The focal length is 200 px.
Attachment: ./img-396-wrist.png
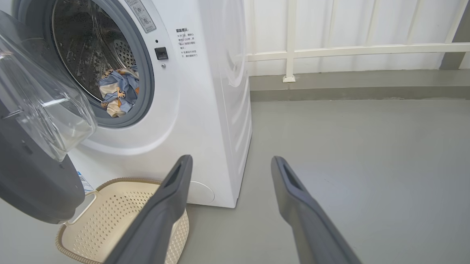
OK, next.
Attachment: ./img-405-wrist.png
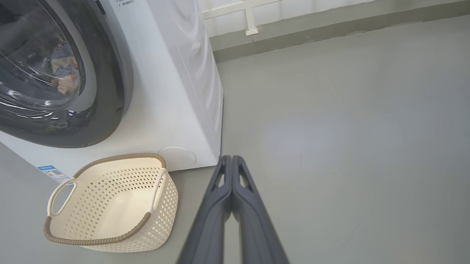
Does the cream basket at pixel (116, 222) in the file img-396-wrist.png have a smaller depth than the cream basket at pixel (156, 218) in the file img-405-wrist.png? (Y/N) N
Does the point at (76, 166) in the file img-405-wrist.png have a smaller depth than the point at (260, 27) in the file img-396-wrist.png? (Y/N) Y
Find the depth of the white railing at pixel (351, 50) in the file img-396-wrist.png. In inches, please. 39.7 inches
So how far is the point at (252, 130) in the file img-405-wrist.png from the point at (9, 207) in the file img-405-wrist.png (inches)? 36.6 inches
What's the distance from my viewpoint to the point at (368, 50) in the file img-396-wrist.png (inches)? 39.4 inches
